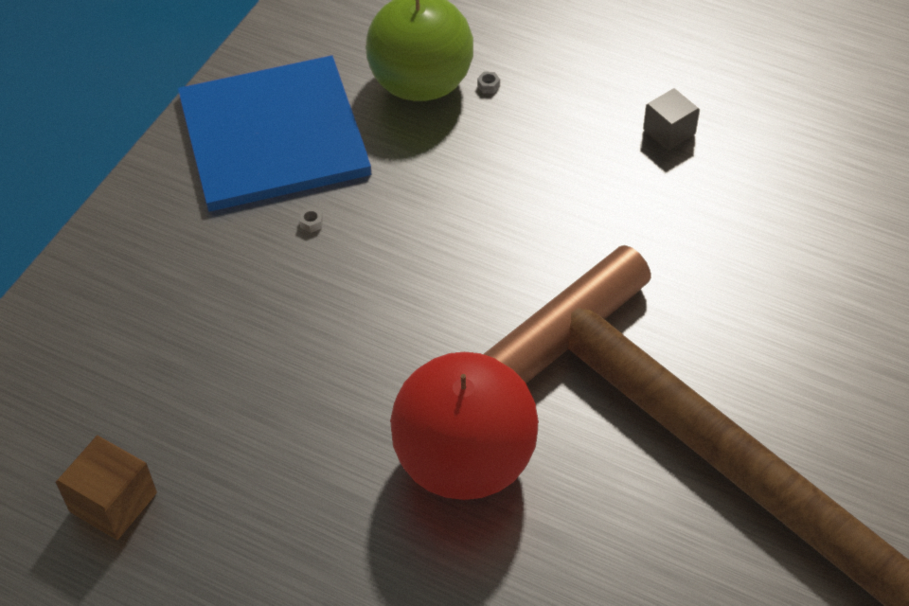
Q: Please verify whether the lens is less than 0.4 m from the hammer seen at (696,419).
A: nope
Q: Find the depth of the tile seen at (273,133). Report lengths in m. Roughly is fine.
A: Maybe 0.90 m.
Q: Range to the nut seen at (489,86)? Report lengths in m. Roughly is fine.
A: Maybe 0.93 m.
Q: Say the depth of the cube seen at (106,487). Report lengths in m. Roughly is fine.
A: 0.73 m.
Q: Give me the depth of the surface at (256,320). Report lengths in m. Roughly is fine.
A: Depth: 0.83 m.
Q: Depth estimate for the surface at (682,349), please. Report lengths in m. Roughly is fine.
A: Around 0.81 m.
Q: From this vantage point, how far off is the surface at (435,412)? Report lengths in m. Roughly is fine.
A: Around 0.71 m.
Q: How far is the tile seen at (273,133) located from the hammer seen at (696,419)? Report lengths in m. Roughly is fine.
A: They're about 0.33 m apart.
